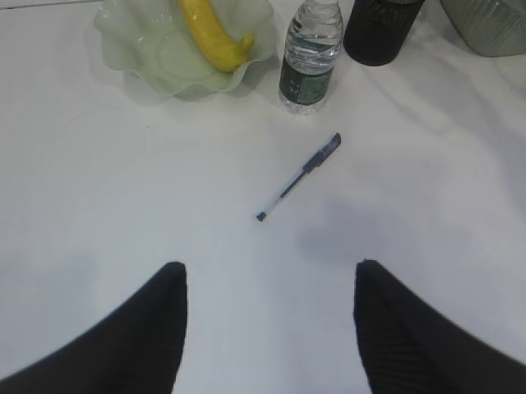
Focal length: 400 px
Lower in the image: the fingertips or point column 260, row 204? the fingertips
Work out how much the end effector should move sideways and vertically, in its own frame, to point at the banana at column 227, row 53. left by 4.9 centimeters / up by 4.4 centimeters
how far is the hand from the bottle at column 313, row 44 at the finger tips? 34.5 centimeters
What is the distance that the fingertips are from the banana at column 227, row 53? 41.6 centimeters
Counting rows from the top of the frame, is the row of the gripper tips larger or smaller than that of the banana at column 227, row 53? larger
